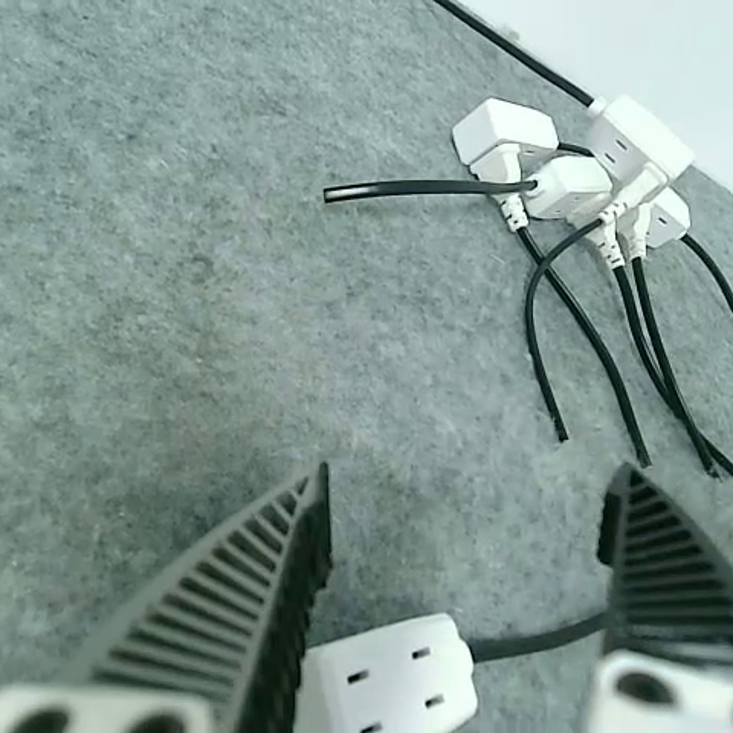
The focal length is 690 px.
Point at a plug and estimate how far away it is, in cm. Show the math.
Location: (626, 136)
Edges: (590, 105), (670, 181)
Size in pixels = sqrt((670 - 590)^2 + (181 - 105)^2) = 110 px
Actual size ≈ 5.6 cm
Depth = focal length * actual size / size in pixels = 690 * 5.6 / 110 = 35.1 cm
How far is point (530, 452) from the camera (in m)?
0.28
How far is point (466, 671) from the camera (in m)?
0.19
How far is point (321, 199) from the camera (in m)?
0.27
